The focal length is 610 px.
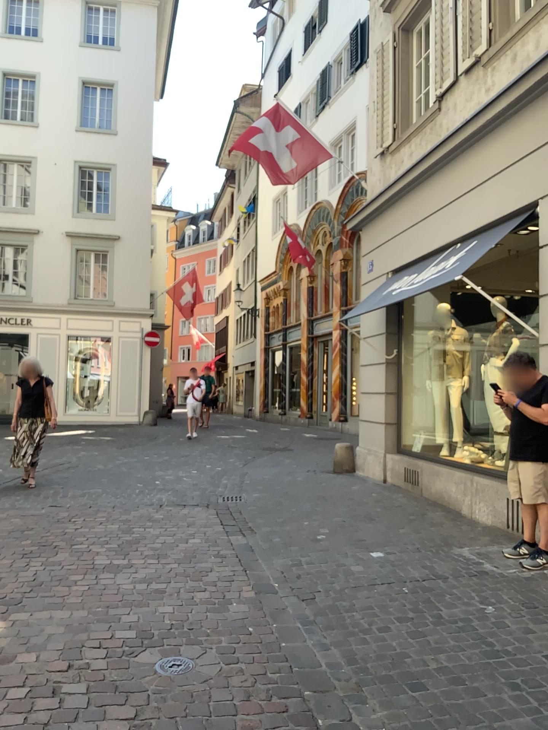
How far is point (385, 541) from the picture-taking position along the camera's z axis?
498 cm

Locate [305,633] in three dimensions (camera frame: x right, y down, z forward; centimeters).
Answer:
(16, 146, 331)

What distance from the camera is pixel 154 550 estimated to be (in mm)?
4656

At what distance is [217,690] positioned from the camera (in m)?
2.66

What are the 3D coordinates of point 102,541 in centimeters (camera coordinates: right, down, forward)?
(-136, 141, 483)

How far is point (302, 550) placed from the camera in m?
4.79

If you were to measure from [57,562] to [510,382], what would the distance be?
3.54 metres

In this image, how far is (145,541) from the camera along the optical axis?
16.0ft

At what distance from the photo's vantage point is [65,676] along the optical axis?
272 centimetres

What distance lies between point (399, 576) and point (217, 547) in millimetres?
1454

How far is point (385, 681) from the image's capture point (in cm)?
279

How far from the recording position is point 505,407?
4723 mm

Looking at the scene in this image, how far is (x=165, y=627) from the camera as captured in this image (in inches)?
129

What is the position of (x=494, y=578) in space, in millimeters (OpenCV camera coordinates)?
(1453, 1437, 4082)
